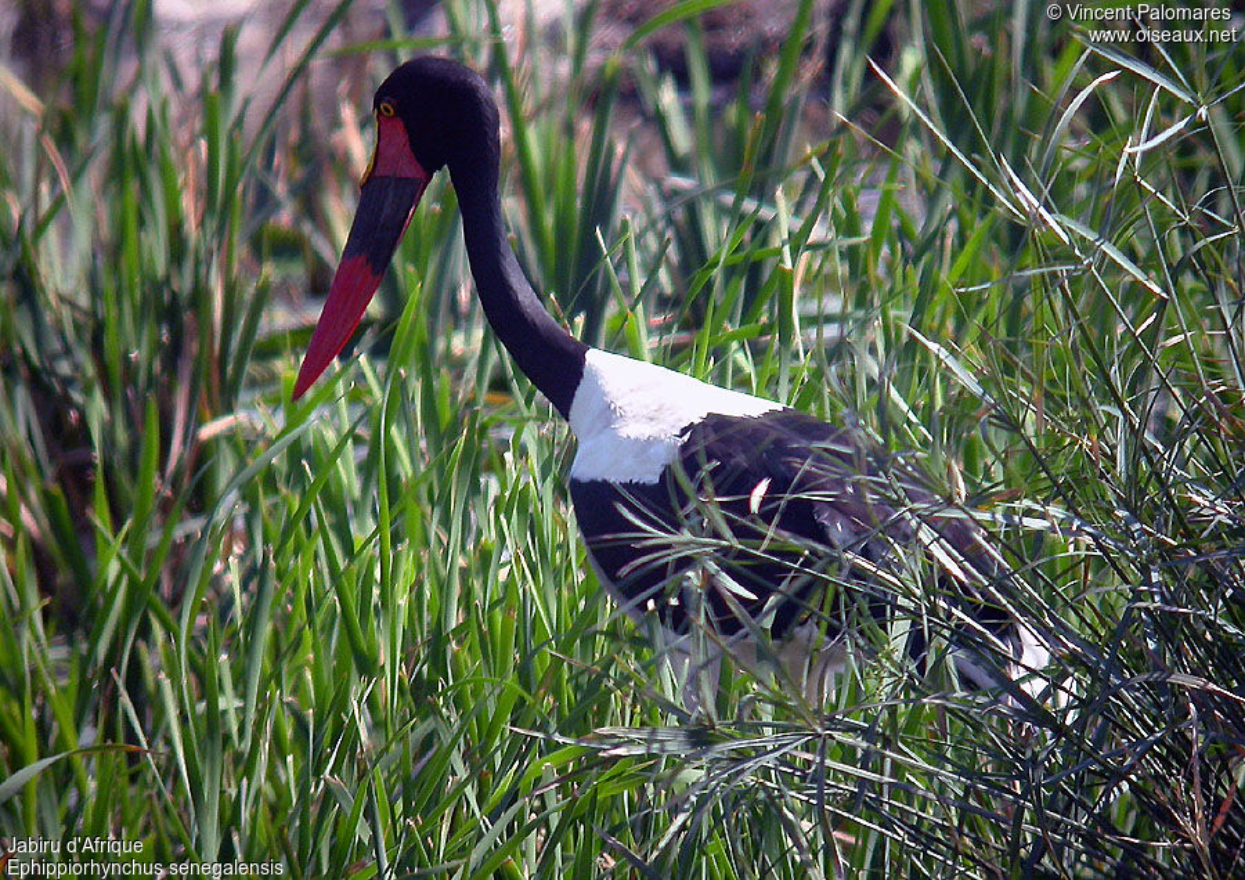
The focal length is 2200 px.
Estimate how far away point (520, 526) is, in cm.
248.2
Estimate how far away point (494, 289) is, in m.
2.608
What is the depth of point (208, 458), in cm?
289.5
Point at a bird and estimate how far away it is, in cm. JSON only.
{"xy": [681, 448], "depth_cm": 237.9}
